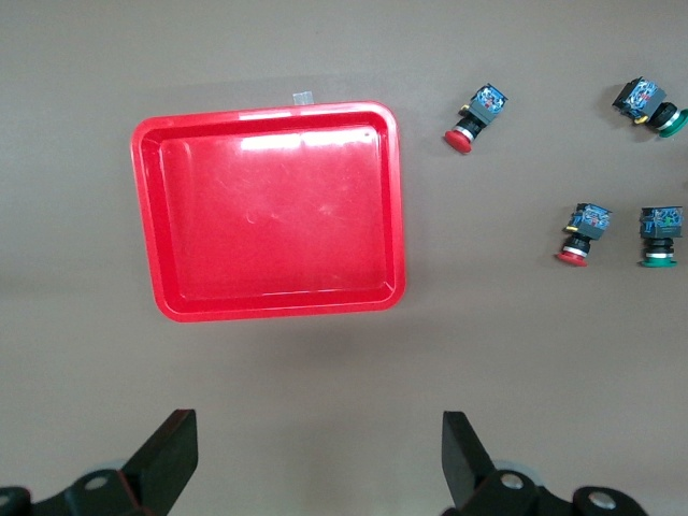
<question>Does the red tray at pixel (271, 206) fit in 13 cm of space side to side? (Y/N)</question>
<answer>N.</answer>
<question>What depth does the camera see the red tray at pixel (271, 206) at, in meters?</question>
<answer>Approximately 0.55 m.</answer>
